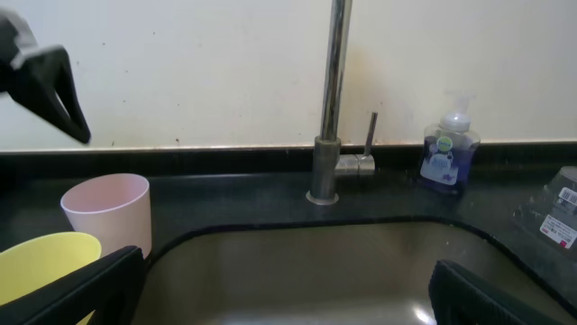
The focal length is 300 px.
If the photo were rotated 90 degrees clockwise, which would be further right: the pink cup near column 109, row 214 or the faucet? the faucet
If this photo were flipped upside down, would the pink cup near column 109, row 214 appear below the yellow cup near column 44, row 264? yes
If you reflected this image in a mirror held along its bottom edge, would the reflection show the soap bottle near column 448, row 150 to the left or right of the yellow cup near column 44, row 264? right
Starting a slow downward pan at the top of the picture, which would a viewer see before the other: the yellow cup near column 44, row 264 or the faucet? the faucet
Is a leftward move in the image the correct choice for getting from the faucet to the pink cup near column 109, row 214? yes
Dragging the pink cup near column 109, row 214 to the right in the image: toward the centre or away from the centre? toward the centre
